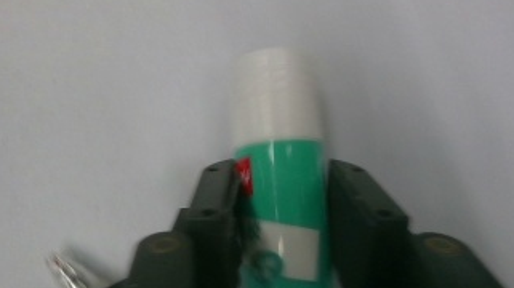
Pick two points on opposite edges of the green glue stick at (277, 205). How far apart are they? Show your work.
Real size ≈ 2.1 cm
Opposite edges: (240, 207), (325, 204)
Apparent size = √((325 - 240)² + (207 - 204)²) = 85 px
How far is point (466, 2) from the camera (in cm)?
12.3
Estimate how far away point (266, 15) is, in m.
0.120
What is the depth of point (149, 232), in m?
0.109
